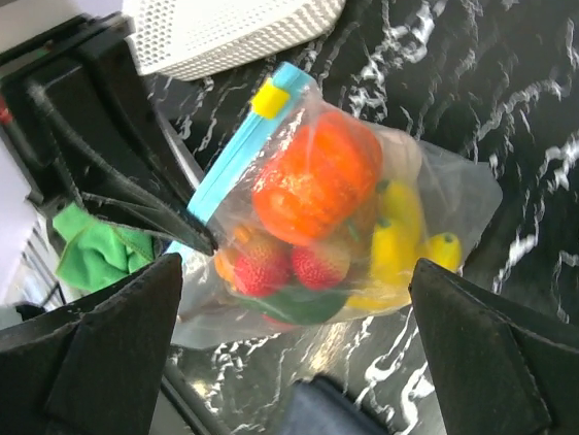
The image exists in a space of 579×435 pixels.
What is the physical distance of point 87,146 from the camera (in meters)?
0.18

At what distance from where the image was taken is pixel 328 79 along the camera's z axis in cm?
49.1

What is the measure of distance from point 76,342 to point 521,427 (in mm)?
88

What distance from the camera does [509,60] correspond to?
379 millimetres

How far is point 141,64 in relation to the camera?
58.4 centimetres

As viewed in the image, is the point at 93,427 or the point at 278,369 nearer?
the point at 93,427

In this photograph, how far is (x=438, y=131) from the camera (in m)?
0.41

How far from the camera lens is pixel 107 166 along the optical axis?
0.635 feet

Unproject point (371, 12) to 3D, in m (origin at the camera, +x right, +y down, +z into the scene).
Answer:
(0.097, -0.243, 0.471)

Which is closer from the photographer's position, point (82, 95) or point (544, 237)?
point (82, 95)

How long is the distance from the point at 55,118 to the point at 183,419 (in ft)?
1.60

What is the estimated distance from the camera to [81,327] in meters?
0.08

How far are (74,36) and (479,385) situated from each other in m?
0.20

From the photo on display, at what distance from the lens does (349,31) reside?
19.05 inches

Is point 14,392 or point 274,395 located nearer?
point 14,392

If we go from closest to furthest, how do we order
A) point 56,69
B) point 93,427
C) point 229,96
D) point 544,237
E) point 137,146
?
point 93,427 → point 56,69 → point 137,146 → point 544,237 → point 229,96

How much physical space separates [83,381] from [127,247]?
409mm

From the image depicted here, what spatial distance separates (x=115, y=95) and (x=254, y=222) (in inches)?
3.62

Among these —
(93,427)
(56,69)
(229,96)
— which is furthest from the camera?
(229,96)

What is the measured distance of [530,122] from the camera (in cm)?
36.2

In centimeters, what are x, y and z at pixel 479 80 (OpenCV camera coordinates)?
(18.9, -13.5, 39.2)

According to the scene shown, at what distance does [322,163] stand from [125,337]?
0.13m

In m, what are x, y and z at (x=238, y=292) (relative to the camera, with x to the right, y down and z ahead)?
(-0.031, 0.046, 0.249)
